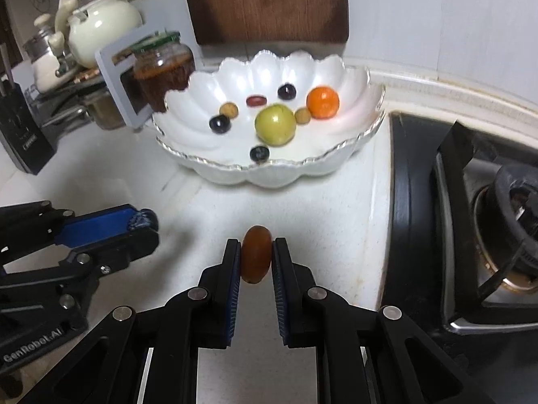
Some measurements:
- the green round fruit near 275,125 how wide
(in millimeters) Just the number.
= 46
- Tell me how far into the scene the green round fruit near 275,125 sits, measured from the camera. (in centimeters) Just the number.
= 27.4
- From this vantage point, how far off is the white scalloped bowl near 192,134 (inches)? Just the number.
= 12.9
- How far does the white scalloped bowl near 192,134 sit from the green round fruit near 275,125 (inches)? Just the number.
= 4.7
